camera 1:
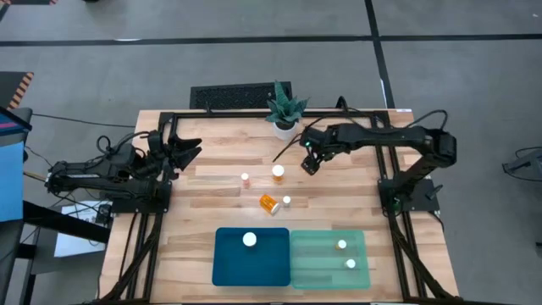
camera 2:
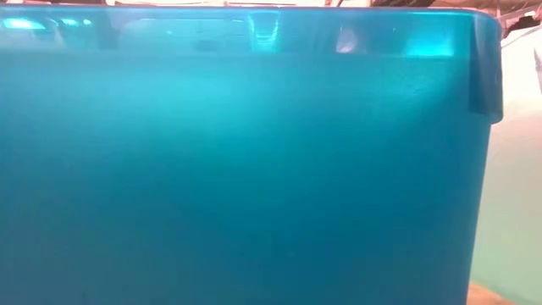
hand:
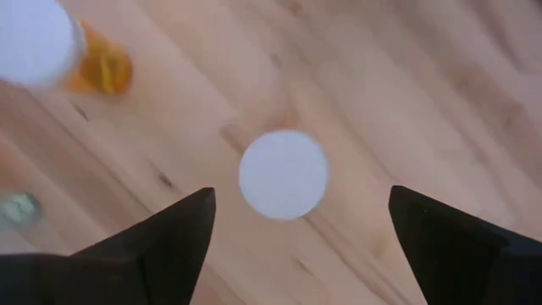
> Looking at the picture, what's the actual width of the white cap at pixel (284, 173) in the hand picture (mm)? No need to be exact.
45 millimeters
